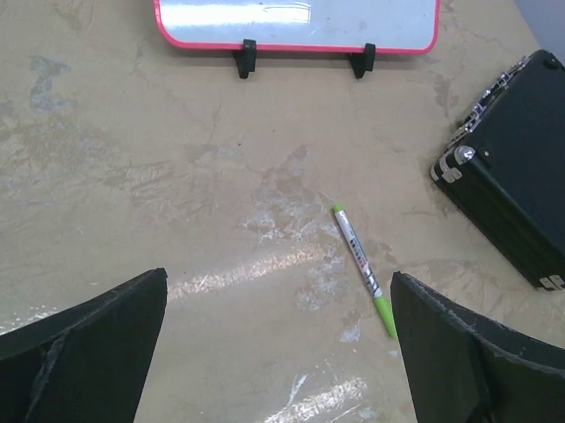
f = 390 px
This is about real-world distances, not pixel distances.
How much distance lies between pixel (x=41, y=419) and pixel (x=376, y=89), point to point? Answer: 477 millimeters
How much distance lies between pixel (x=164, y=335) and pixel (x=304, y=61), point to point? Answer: 336 millimeters
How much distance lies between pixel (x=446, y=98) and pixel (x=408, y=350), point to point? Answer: 484 millimeters
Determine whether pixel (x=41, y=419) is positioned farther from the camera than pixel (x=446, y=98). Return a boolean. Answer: False
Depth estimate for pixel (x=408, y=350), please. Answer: 120 millimeters
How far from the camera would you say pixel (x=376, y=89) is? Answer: 479 millimeters
